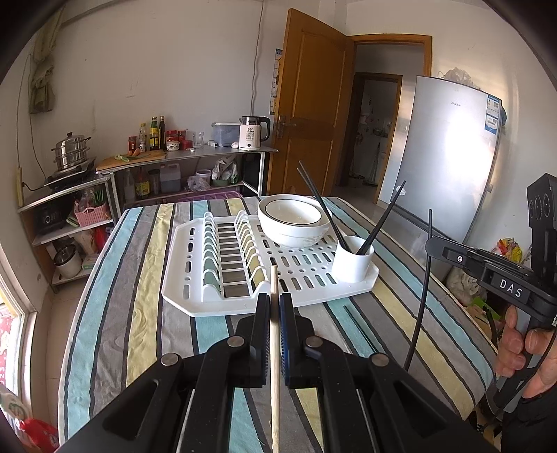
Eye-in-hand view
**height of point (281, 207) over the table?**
approx. 6.5 cm

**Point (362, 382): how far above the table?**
approx. 18.4 cm

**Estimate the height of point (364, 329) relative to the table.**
approx. 0.0 cm

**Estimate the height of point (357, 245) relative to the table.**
approx. 6.0 cm

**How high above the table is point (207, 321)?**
approx. 0.0 cm

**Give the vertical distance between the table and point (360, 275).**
approx. 2.9 cm

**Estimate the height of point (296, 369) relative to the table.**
approx. 18.4 cm

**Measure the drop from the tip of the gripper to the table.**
approx. 15.7 cm

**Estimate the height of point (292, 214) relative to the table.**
approx. 5.4 cm

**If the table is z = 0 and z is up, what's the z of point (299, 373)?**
approx. 18.4 cm

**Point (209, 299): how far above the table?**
approx. 1.7 cm

